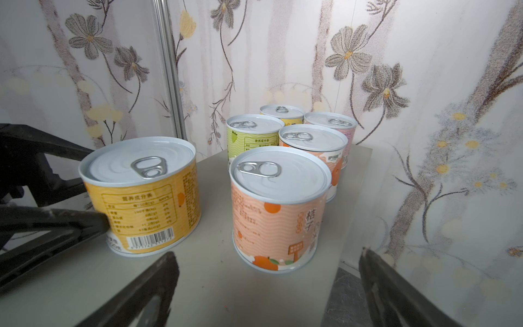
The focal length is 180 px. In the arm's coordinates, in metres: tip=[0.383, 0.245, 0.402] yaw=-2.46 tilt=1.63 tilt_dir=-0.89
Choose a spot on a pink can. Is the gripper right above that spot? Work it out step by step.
Pink can: at (338, 121)
Where the gripper would land: (263, 315)
Gap right in the picture ≈ 0.105 m
Gap up in the picture ≈ 0.196 m
Picture right, in the arm's axes = (cos(yaw), sin(yaw)) = (cos(-2.46), sin(-2.46)) = (-0.777, -0.630)
Picture up, in the arm's axes = (-sin(yaw), cos(yaw)) = (0.630, -0.777)
Move = gap right × picture right + gap up × picture up = 0.105 × (-0.777, -0.630) + 0.196 × (0.630, -0.777) = (0.042, -0.218) m
New position = tip + move = (0.383, 0.245) + (0.042, -0.218) = (0.425, 0.027) m
Length of the move = √(0.042² + (-0.218)²) = 0.222 m
Lined up (within 0.02 m)? 0.222 ≥ 0.02, so no
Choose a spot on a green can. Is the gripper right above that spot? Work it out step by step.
Green can: at (253, 131)
Where the gripper would land: (263, 315)
Gap right in the picture ≈ -0.015 m
Gap up in the picture ≈ 0.140 m
Picture right, in the arm's axes = (cos(yaw), sin(yaw)) = (cos(-2.46), sin(-2.46)) = (-0.777, -0.630)
Picture up, in the arm's axes = (-sin(yaw), cos(yaw)) = (0.630, -0.777)
Move = gap right × picture right + gap up × picture up = -0.015 × (-0.777, -0.630) + 0.140 × (0.630, -0.777) = (0.100, -0.099) m
New position = tip + move = (0.383, 0.245) + (0.100, -0.099) = (0.483, 0.146) m
Length of the move = √(0.100² + (-0.099)²) = 0.141 m
Lined up (within 0.02 m)? 0.141 ≥ 0.02, so no
